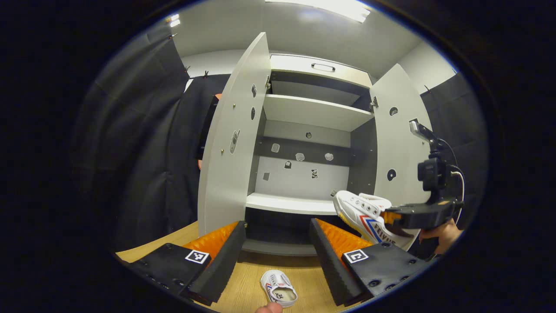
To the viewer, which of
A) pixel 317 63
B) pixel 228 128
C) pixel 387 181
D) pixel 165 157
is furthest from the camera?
pixel 165 157

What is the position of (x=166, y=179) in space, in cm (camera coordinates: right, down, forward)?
(-73.5, 14.8, 69.8)

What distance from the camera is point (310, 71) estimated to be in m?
0.473

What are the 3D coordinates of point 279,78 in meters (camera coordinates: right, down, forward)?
(0.012, -0.426, 0.542)

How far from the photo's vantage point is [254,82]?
310mm

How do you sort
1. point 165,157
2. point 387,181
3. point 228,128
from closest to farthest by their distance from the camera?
point 228,128, point 387,181, point 165,157

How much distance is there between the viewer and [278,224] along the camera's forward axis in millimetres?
658

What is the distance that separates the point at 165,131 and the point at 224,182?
81.9cm

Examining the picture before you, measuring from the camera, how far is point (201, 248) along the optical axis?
0.242 ft

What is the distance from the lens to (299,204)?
498 millimetres

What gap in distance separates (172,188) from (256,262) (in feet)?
2.488

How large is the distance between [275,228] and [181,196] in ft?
2.349

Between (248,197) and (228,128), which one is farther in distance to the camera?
(248,197)

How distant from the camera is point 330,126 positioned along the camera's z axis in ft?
2.218

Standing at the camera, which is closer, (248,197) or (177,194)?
(248,197)

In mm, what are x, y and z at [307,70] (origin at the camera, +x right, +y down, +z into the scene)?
(129, -435, 474)

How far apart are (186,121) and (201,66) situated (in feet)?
2.659

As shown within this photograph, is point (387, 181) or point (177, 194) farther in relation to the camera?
point (177, 194)

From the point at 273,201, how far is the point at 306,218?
28.7 cm

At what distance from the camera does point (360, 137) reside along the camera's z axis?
57.8 centimetres

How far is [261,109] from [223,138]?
29.3 centimetres

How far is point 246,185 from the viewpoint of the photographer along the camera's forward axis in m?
0.395

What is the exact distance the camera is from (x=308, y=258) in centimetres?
47.5
